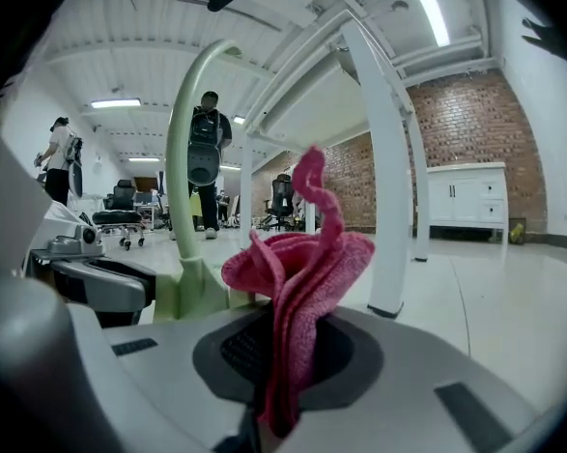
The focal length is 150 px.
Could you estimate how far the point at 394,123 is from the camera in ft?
0.55

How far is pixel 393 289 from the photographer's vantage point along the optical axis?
181mm

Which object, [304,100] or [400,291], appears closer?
[400,291]

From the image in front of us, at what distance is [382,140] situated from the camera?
0.628 ft

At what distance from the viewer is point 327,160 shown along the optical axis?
2.90 metres

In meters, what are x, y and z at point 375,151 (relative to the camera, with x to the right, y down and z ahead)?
(0.153, -0.128, 0.204)

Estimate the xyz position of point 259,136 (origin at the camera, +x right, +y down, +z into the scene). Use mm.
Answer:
(-151, -551, 812)

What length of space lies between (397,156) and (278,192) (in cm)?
272.3

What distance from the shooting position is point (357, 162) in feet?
7.67

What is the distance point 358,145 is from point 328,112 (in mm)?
2281

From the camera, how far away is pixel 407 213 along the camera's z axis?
170mm

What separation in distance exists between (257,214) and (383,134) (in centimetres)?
578.0

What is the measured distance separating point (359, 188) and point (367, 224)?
2.124ft

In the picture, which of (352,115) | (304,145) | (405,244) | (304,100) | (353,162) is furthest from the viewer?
(353,162)

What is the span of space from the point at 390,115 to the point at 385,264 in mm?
245

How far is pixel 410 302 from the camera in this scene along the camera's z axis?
207mm

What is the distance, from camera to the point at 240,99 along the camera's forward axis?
2.59 metres

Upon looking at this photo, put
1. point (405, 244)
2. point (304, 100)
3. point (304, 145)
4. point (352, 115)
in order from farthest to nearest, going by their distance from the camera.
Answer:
point (304, 145) → point (352, 115) → point (304, 100) → point (405, 244)

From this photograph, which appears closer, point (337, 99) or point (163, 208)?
point (337, 99)

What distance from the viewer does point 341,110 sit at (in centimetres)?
56.7

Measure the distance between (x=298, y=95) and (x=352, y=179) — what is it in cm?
237.0

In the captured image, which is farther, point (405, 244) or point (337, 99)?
point (337, 99)

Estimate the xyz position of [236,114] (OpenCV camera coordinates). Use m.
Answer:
(-1.218, -2.833, 3.095)
